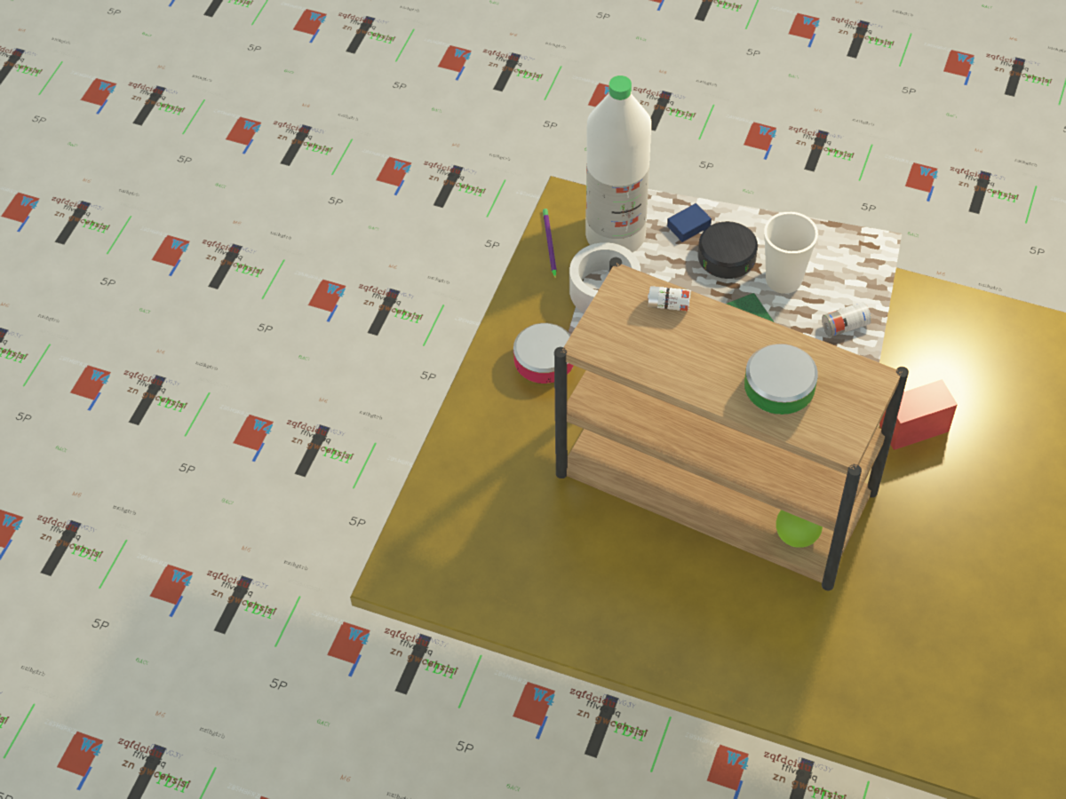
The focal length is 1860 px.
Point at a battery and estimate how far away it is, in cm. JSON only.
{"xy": [669, 298], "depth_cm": 227.5}
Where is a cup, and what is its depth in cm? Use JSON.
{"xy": [788, 250], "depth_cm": 265.5}
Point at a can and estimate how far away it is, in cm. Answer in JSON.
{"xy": [781, 379], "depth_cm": 218.9}
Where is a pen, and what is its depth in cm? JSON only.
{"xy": [549, 241], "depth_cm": 270.8}
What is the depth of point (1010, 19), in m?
4.250
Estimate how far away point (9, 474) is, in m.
3.598
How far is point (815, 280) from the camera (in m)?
2.665
